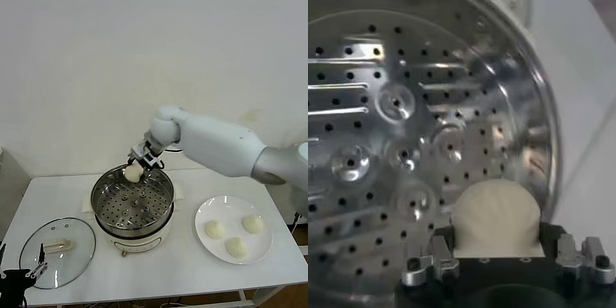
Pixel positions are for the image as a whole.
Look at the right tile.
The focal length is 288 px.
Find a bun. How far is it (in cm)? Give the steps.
Pixel: (494, 219)
Endpoints: (451, 218), (539, 218)
Size in the image = 539 - 451 = 88 px
Physical size ~ 7.1 cm
Distance from the camera = focal length * physical size / size in the image = 288 * 7.1 / 88 = 23.2 cm
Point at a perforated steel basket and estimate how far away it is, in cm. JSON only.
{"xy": [371, 148], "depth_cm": 27.8}
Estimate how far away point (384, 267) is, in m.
0.285
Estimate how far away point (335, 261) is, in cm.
26.5
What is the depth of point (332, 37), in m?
0.262
